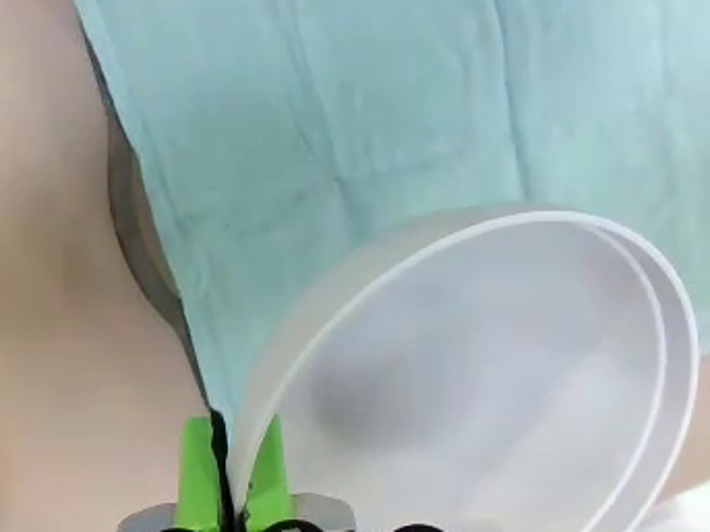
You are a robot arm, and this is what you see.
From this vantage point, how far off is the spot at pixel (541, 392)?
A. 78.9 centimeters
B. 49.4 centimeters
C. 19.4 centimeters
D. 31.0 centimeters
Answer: C
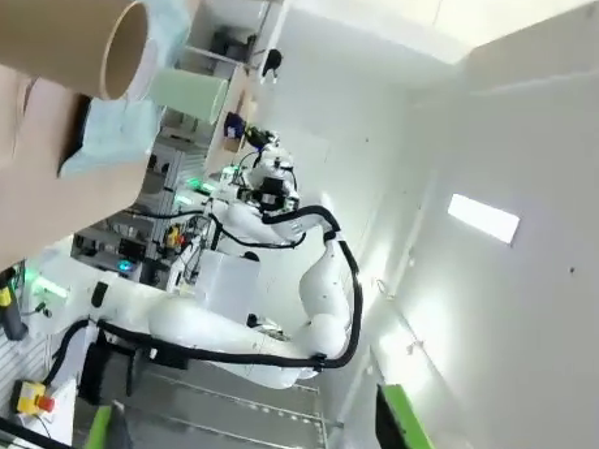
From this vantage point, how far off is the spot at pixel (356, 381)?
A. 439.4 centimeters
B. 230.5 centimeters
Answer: A
